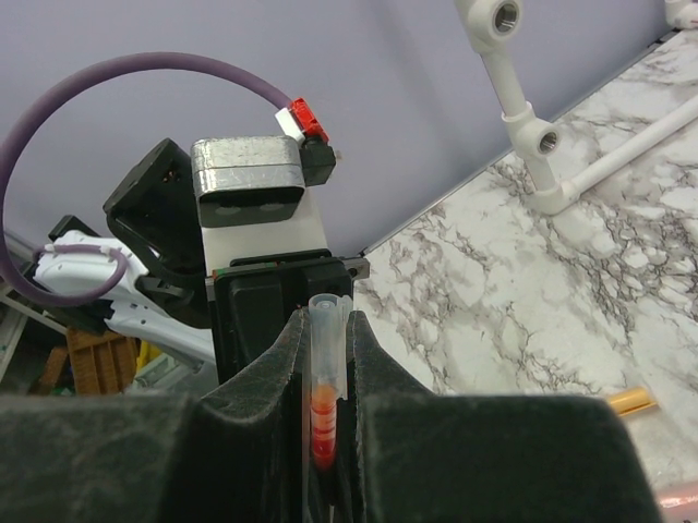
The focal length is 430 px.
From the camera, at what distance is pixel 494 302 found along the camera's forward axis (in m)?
0.556

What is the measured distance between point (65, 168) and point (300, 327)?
61.0 centimetres

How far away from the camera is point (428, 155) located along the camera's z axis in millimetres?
731

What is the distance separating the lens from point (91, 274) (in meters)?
0.389

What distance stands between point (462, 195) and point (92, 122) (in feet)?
1.815

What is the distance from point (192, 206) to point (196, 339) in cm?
28.7

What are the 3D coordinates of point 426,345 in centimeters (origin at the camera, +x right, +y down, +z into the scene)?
(10.0, 10.9, 57.2)

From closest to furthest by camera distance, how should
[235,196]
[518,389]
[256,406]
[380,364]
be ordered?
[256,406] → [380,364] → [235,196] → [518,389]

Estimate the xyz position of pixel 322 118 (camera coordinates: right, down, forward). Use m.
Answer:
(-0.045, -0.220, 0.642)

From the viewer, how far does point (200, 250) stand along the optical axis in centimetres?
25.8

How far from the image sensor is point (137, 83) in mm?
545

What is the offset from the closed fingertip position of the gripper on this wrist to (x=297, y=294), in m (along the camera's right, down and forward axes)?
(-0.020, -0.006, 0.049)

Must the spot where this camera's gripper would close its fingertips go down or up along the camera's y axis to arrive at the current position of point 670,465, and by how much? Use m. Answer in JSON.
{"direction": "down", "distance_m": 0.154}

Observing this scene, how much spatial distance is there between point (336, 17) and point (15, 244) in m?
0.554

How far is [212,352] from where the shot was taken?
1.608ft

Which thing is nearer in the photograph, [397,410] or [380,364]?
[397,410]

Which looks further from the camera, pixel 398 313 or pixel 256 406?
pixel 398 313

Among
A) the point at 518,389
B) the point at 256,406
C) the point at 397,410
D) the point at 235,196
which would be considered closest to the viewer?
the point at 397,410

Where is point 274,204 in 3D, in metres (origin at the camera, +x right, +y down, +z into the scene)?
(-0.032, -0.025, 0.176)

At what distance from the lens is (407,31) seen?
23.75 inches

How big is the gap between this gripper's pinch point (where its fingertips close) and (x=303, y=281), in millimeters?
50

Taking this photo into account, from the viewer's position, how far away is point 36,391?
2219 millimetres

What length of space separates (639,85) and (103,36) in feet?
2.463

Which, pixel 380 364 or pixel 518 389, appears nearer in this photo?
pixel 380 364

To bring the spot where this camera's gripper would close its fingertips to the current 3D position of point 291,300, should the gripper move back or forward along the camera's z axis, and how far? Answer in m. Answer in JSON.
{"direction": "forward", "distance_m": 0.048}

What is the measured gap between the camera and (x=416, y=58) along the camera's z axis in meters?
0.628

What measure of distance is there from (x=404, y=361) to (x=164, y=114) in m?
0.467
